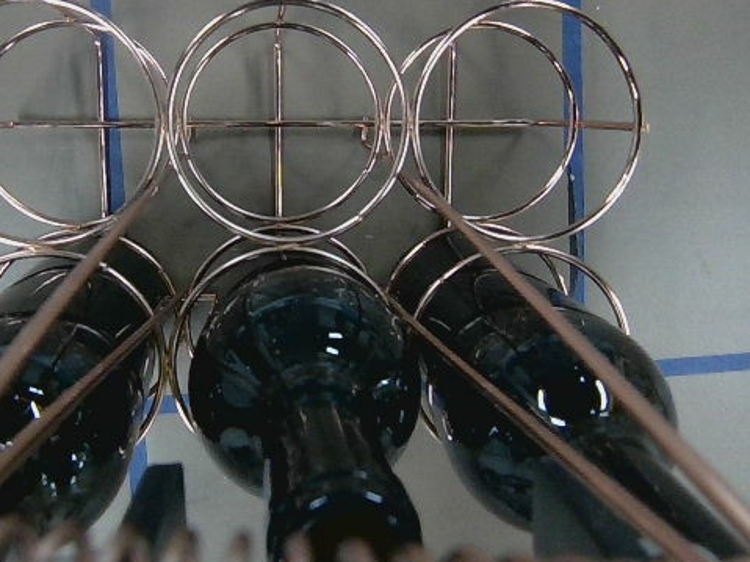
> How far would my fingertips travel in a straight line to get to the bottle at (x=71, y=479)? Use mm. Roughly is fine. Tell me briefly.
About 88mm from the bottle at (x=71, y=479).
